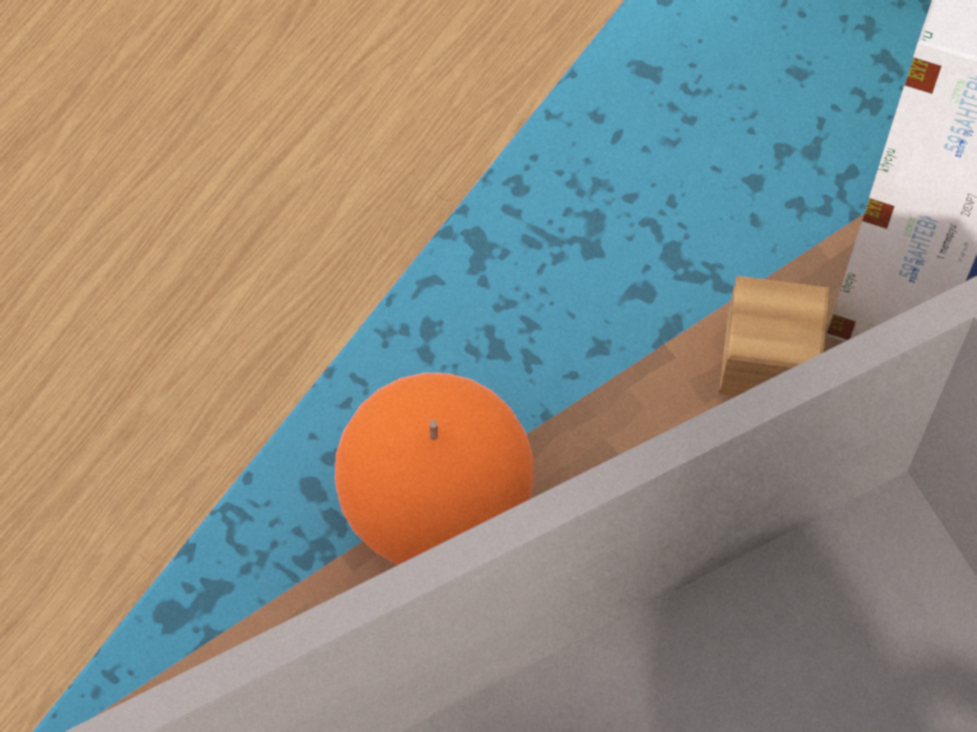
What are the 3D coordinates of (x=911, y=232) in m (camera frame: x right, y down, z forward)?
(0.129, -0.041, 0.774)

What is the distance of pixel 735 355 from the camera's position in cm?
81.7

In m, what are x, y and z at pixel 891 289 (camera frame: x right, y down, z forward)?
(0.129, -0.024, 0.810)

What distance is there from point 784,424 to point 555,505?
0.238 ft

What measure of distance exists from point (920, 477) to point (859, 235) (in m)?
0.088

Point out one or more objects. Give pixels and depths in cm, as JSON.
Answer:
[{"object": "block", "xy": [770, 331], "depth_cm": 82.1}]

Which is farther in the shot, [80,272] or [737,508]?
[80,272]

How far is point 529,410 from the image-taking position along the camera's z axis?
844 millimetres

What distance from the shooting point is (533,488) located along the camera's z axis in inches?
32.69

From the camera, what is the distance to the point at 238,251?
1.895 metres

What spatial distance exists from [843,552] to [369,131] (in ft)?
3.818

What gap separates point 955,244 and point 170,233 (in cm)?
119.3

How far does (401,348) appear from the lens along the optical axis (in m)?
0.853

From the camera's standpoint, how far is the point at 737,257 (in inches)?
34.19

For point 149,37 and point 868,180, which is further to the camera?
point 149,37

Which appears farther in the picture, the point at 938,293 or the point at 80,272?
the point at 80,272

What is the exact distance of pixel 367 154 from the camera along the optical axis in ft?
6.334

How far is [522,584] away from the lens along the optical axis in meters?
0.726
